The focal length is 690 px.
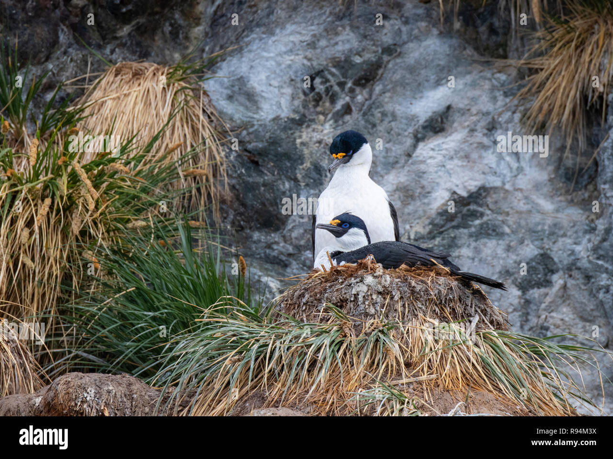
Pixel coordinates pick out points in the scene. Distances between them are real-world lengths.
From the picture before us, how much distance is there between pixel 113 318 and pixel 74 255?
874 millimetres

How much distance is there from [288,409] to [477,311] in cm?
141

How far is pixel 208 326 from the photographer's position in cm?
431

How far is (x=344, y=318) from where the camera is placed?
4.01m

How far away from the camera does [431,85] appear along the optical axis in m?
7.70

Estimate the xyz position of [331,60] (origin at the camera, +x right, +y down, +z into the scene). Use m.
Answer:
(0.28, -1.93, 7.88)

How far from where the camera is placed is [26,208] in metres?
5.52

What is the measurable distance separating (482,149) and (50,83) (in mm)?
4812

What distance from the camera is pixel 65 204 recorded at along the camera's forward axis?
5585mm

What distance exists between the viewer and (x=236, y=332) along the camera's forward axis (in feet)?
13.6

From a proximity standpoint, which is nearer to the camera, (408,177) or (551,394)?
(551,394)

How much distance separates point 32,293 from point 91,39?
382 centimetres

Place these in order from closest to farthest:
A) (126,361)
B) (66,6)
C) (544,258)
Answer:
1. (126,361)
2. (544,258)
3. (66,6)

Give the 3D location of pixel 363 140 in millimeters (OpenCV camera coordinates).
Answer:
(463, -721, 5597)

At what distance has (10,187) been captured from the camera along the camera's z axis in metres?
5.54

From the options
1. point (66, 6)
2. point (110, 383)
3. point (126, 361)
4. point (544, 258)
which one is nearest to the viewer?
point (110, 383)

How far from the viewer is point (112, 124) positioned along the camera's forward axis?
6.94 metres

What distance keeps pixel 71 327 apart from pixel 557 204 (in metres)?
4.72

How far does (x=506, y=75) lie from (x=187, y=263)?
4355 mm

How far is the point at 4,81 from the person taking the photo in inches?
268

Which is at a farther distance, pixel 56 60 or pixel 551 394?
pixel 56 60

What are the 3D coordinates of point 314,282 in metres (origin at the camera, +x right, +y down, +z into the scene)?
(0.05, 0.33, 4.34)

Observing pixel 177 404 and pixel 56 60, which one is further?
pixel 56 60
